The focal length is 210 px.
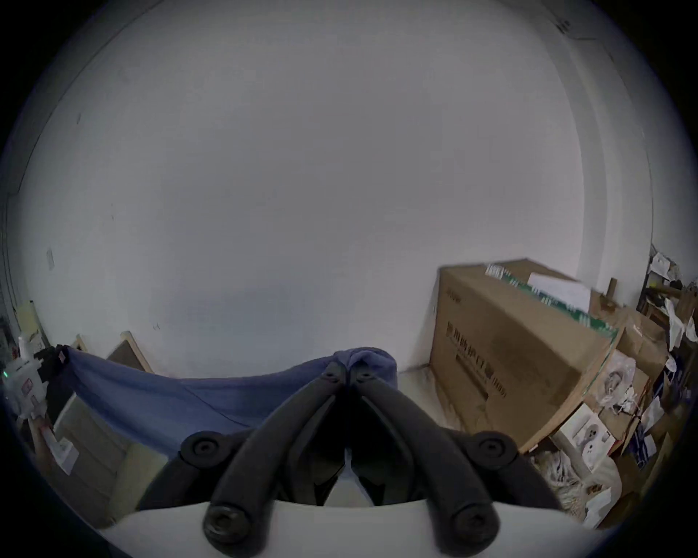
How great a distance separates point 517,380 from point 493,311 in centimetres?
19.2

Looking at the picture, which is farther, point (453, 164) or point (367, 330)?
point (367, 330)

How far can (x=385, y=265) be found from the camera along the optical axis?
0.693m

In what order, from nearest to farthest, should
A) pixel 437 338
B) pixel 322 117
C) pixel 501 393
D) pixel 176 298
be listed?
pixel 501 393, pixel 322 117, pixel 176 298, pixel 437 338

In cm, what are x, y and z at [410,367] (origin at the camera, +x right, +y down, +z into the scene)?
(29.4, 41.9, 89.4)

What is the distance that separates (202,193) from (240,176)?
14.4 cm

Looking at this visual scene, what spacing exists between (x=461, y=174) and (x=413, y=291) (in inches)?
18.55

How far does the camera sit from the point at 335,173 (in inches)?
22.30

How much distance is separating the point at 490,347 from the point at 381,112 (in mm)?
770

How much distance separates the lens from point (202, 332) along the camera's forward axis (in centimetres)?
68.7

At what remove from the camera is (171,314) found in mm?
640

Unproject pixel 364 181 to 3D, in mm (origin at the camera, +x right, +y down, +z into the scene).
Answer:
(49, -298, 585)

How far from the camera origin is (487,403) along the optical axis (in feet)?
1.484

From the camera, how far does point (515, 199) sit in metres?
0.648

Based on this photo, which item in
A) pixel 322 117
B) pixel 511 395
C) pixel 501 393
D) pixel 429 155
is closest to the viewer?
pixel 511 395

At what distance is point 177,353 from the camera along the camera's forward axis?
0.704 metres

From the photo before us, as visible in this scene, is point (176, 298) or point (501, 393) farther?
point (176, 298)

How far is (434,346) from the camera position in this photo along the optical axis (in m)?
0.836

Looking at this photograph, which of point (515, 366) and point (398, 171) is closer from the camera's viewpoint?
point (515, 366)

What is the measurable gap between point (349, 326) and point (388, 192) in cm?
49.1

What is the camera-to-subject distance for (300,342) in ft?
2.482

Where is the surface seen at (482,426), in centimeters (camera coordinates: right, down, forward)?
(42.3, 46.6, 45.1)

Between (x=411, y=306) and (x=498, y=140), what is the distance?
0.778 metres
